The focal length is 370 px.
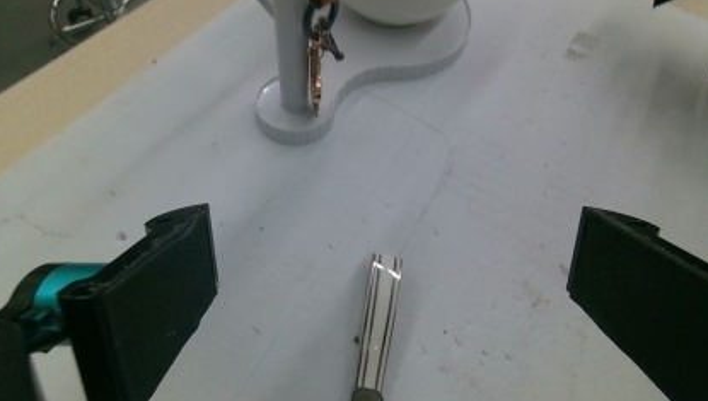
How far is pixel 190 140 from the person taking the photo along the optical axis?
0.260 meters

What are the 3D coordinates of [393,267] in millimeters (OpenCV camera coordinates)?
(23, 39, 219)

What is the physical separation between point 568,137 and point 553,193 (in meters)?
0.061

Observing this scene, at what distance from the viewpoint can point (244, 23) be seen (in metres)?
0.321

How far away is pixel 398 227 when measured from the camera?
0.245 meters

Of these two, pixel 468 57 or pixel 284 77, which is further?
pixel 468 57

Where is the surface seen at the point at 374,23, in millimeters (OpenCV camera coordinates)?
(18, -153, 318)

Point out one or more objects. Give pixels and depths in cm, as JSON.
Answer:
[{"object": "small copper-coloured clasp", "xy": [318, 67], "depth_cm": 22.8}]

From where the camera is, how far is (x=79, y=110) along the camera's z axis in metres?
0.286

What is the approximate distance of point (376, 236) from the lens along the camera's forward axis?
24.0 cm

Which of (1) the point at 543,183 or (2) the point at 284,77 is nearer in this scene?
(2) the point at 284,77

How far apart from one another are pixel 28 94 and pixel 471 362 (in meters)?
0.374

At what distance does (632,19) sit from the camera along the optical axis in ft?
1.265

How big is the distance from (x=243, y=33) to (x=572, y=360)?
34.1 cm

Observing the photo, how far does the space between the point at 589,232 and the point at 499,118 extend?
23.1 centimetres

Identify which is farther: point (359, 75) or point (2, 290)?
point (359, 75)

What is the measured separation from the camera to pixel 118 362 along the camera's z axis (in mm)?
58

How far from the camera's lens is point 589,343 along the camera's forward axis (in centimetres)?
22.2
